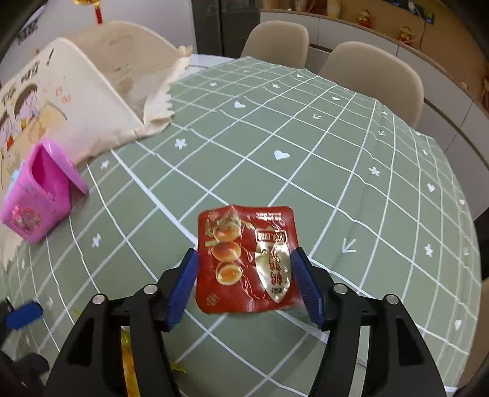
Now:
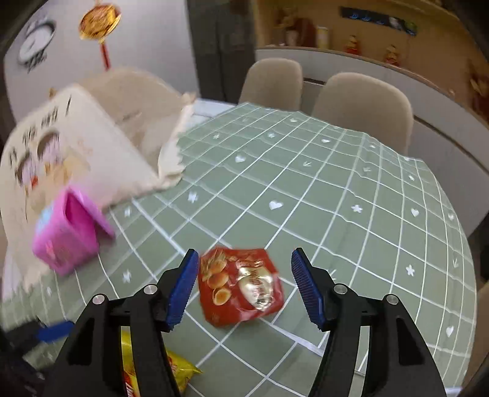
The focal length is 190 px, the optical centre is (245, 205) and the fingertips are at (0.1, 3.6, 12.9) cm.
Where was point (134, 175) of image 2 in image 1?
[116, 123]
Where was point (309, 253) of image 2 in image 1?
[324, 216]
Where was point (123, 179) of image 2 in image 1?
[103, 128]
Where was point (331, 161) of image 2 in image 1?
[343, 118]
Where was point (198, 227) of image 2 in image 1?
[185, 176]
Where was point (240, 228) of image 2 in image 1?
[237, 179]
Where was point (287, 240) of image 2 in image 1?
[297, 197]
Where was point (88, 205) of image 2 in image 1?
[60, 160]
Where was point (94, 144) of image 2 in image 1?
[73, 92]
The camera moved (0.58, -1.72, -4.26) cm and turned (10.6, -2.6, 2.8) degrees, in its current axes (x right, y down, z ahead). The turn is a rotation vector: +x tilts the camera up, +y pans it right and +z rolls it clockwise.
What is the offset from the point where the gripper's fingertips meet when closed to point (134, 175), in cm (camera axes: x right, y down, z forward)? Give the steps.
Same point in image 1: (116, 123)
Lens distortion: too large to triangulate
Depth: about 23.9 cm
Right of the camera: about -16.1 cm
Down from the camera: about -4.4 cm
From the fingertips = (right, down, depth) - fingertips = (-16.1, -4.4, 23.9) - (0.1, 3.6, 12.9) = (-16.2, -8.0, 11.0) cm
Would the fingertips close on that exact spot? no
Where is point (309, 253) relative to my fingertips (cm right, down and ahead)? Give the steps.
Same point in image 1: (324, 216)
Lens distortion: small
With the camera's turn undone = (324, 216) rotated by (-10.6, 2.6, -2.8) degrees = (338, 248)
Parallax in x = 338 - 309 = 29 px
Pixels from centre = 338 - 245 = 93 px
Depth = (focal length * move right - pixels from centre * move ahead) / parallax = (190 * 0.58 - 93 * (-4.26)) / 29 = (110.2 - (-396.18)) / 29 = 506.38 / 29 = 17.5 cm
Right of the camera: about 6.3 cm
Down from the camera: about 4.6 cm
From the fingertips = (right, down, depth) - fingertips = (6.3, 4.6, 17.5) - (0.1, 3.6, 12.9) = (6.2, 1.0, 4.6) cm
Would the fingertips close on that exact spot? no
